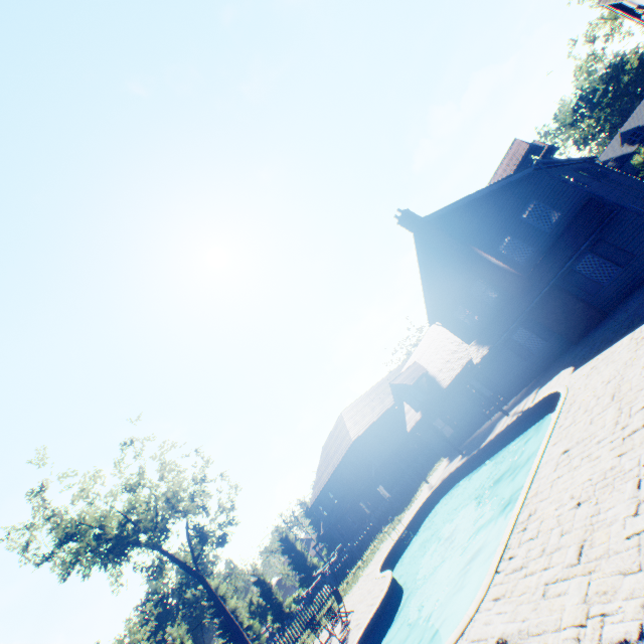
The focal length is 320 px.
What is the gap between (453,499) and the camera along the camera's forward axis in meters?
19.9

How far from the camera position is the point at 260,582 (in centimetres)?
4450

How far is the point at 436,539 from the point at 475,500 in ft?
10.7

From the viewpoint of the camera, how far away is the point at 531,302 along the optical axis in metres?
16.9

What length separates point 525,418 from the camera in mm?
15367

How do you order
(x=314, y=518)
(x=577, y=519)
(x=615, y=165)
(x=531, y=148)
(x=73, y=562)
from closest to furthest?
(x=577, y=519)
(x=531, y=148)
(x=73, y=562)
(x=314, y=518)
(x=615, y=165)

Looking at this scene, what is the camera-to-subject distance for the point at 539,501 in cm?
750

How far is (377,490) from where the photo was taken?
3419cm

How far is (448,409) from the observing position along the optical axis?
2438 cm

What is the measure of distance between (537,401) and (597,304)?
6098 mm

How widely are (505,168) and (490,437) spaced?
18.0 meters

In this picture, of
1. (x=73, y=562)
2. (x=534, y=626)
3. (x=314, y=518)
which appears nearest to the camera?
(x=534, y=626)

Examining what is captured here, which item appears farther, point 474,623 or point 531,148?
point 531,148

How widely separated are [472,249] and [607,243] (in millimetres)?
5942

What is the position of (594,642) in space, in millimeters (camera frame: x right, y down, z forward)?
(3228, 3800, 3818)

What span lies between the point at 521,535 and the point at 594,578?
279 centimetres

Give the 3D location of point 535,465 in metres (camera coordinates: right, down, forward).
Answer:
(6.09, 4.08, 9.17)

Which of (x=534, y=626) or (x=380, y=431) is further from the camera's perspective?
(x=380, y=431)

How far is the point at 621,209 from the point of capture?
14.3m

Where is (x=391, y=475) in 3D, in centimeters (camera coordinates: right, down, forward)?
(704, 1544, 3241)

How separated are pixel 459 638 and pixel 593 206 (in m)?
17.0

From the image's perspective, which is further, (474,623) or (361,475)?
(361,475)

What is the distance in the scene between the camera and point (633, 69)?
7662 centimetres
